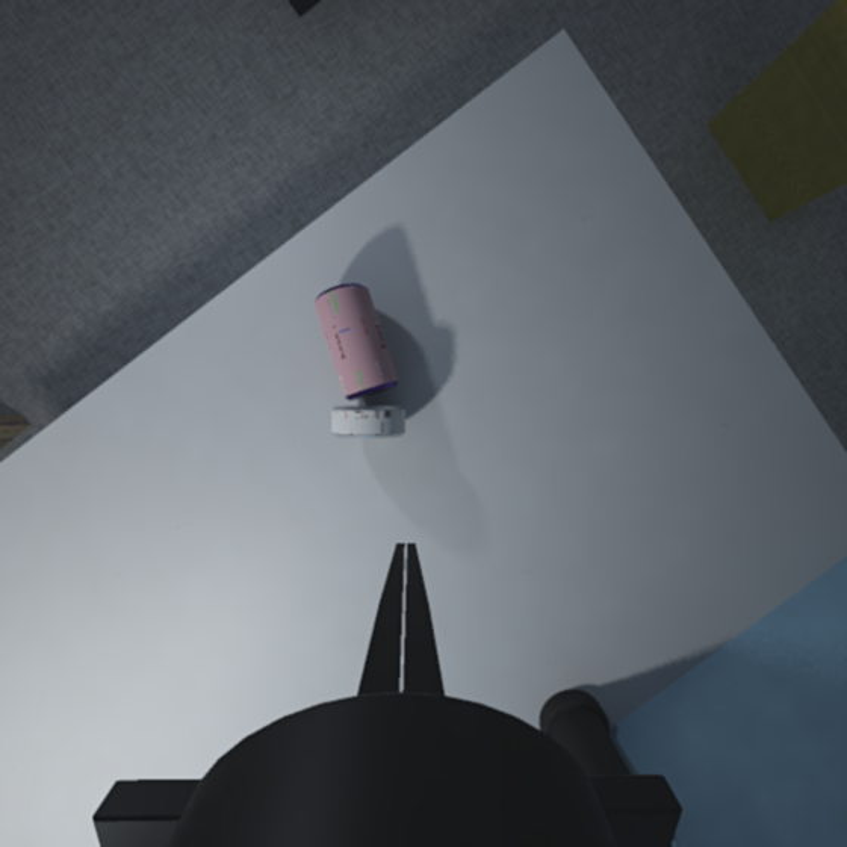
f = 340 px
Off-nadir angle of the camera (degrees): 3°
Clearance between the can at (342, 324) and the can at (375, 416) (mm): 6 mm
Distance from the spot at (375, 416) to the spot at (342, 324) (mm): 108 mm
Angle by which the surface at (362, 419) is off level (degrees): 3°
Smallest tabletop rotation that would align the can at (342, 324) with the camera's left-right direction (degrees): 72°
